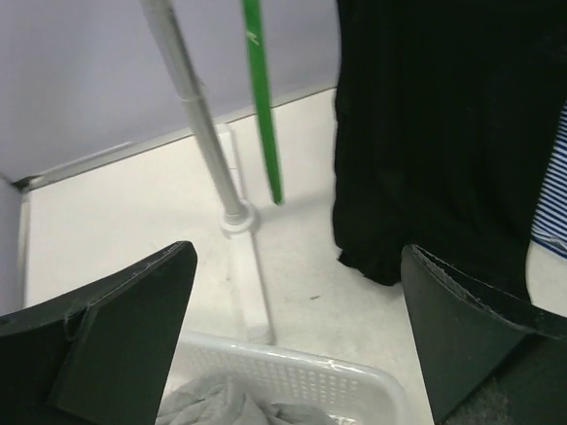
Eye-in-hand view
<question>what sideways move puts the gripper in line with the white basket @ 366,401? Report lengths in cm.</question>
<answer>About 6.2 centimeters to the right.</answer>
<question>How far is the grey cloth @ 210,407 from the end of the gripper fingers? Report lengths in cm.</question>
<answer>Something like 29.8 centimeters.</answer>
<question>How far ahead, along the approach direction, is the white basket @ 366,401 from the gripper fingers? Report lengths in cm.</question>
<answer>1.2 centimeters forward.</answer>
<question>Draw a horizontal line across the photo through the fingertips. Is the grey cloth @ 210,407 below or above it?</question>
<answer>In the photo, the grey cloth @ 210,407 is below the fingertips.</answer>
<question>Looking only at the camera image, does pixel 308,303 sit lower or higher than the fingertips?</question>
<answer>Pixel 308,303 is lower in the camera image.</answer>
